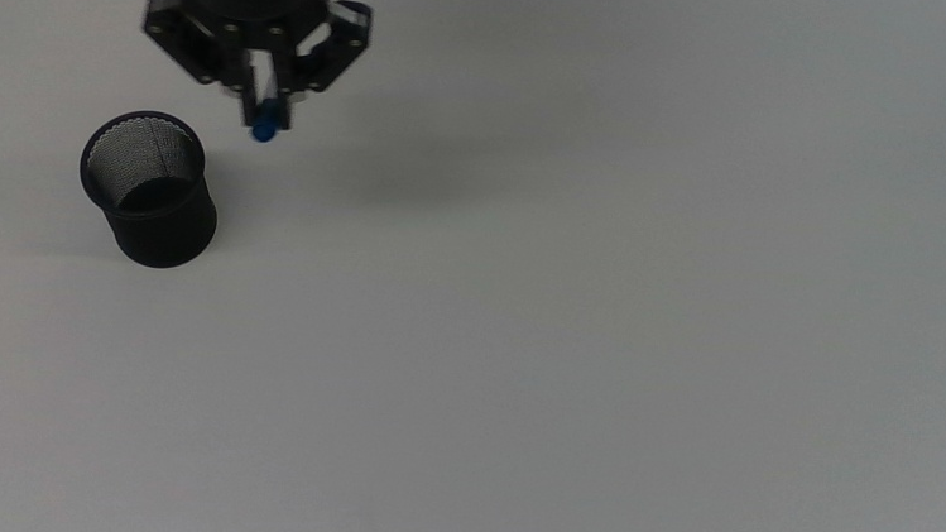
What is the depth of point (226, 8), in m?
0.595
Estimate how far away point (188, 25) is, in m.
0.657
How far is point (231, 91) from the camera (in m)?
0.703
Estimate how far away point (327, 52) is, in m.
0.666
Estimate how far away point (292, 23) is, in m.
0.638
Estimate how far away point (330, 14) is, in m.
0.641
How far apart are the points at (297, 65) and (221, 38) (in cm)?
6.1
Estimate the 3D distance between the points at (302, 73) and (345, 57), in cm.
3.7
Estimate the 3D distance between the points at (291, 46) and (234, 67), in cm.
3.8
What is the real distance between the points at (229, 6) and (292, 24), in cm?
5.3
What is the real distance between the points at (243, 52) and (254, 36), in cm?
2.4
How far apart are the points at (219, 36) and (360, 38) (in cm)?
8.0
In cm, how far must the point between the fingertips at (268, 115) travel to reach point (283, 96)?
3.9
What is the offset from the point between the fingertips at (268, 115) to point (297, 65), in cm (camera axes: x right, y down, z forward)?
2.4, -2.6, -4.3
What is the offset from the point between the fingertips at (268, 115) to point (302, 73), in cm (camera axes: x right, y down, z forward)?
2.7, -2.0, -4.8
